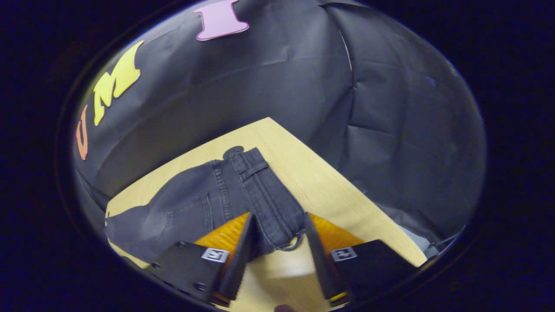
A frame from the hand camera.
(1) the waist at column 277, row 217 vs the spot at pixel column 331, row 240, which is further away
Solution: waist at column 277, row 217
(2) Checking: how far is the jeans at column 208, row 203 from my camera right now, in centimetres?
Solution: 16.6
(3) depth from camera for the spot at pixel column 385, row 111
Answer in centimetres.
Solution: 42.1
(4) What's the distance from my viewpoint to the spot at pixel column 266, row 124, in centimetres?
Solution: 39.9
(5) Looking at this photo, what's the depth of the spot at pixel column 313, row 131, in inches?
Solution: 20.7
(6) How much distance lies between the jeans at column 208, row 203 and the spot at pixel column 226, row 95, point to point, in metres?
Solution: 0.365
